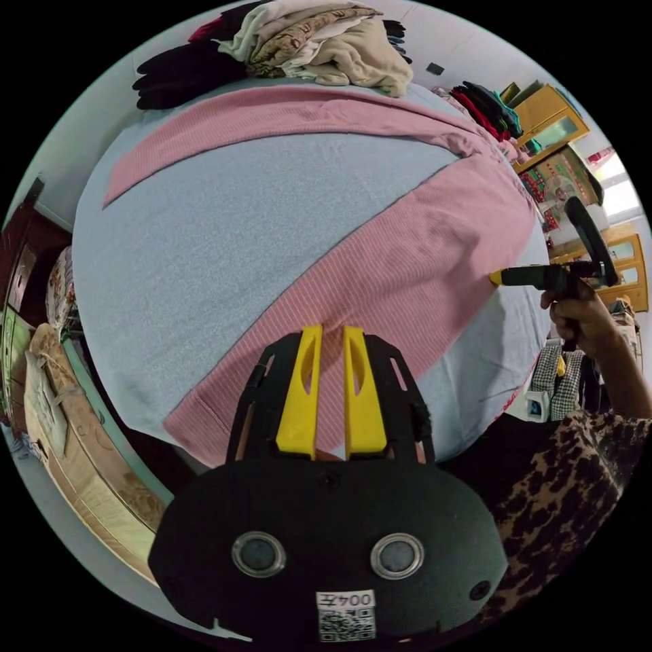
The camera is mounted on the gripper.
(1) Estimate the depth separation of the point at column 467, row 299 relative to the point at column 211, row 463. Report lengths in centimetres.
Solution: 5.9cm
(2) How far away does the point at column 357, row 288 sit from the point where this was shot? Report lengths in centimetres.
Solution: 15.9cm
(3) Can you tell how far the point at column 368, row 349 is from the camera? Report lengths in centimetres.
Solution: 10.5cm
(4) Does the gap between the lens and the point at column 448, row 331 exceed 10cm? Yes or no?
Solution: yes
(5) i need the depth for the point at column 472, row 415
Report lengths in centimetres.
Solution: 19.5cm
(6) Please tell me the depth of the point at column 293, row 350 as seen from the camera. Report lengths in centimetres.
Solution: 10.3cm
